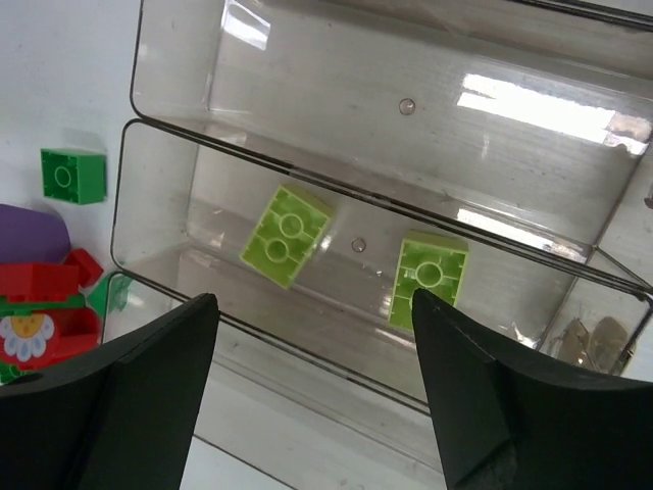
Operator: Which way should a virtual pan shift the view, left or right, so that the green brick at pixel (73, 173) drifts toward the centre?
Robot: left
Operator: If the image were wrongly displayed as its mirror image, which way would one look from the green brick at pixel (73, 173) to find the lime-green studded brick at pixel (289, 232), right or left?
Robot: left
